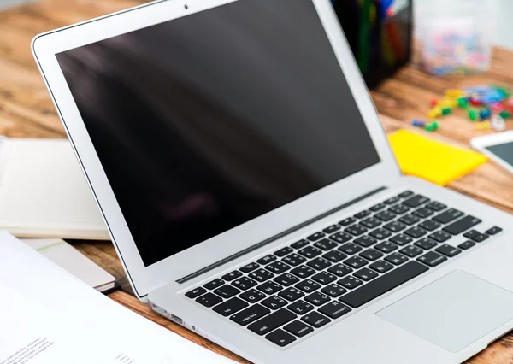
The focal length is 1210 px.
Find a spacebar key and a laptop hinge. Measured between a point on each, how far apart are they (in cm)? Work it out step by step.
Spacebar key: pixel (383, 284), depth ≈ 103.7 cm
Laptop hinge: pixel (275, 237), depth ≈ 111.1 cm
Difference across the image ≈ 9.8 cm
Depth difference = 111.1 − 103.7 = 7.4 cm
Distance = √(difference across the image² + depth difference²) = √(9.8² + 7.4²) = 12.3 cm
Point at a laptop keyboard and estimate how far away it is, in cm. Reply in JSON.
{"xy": [339, 267], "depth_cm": 105.4}
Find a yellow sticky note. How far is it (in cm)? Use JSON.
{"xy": [432, 158], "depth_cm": 127.3}
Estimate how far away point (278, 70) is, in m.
1.172
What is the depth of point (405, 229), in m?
1.114
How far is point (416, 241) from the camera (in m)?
1.096
